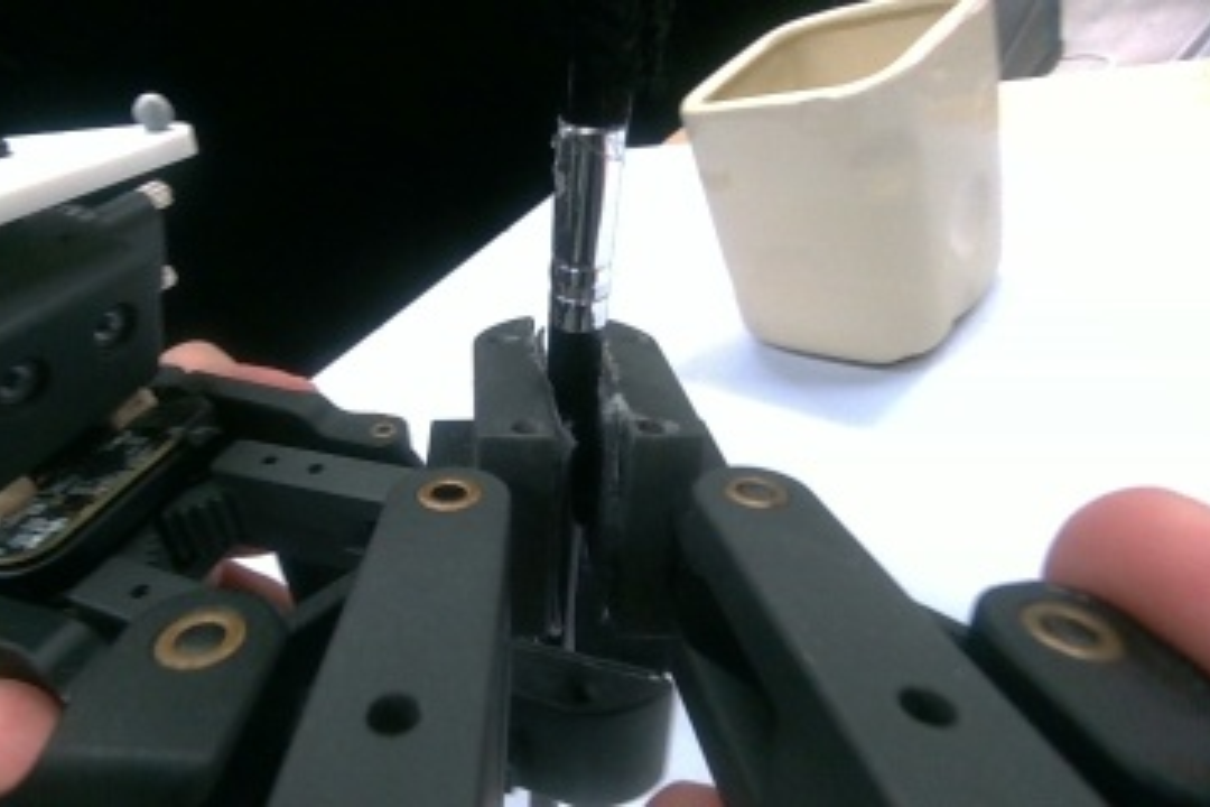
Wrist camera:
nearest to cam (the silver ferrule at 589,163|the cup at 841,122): silver ferrule
